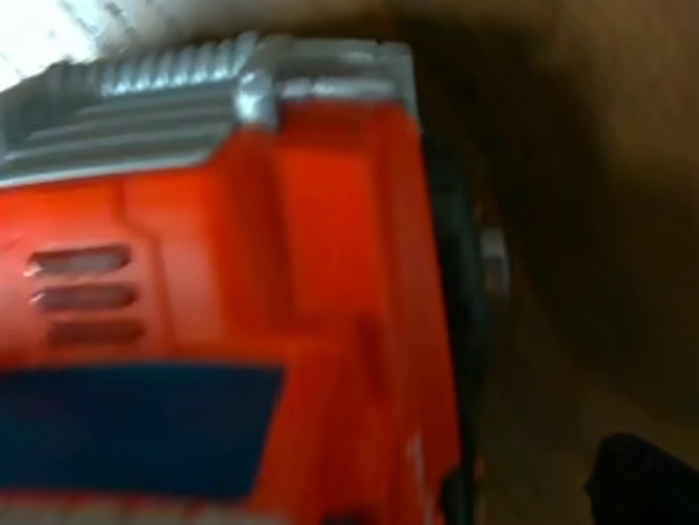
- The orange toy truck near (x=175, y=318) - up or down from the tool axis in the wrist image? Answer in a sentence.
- Seen from the hand camera, aiming at the orange toy truck near (x=175, y=318) calls for a shift up.
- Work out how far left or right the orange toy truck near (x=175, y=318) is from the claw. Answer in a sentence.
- The left/right gap between the gripper fingers and the orange toy truck near (x=175, y=318) measures 0.008 m to the left.
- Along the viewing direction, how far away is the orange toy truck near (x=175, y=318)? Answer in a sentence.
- The orange toy truck near (x=175, y=318) is at a depth of 0.058 m.
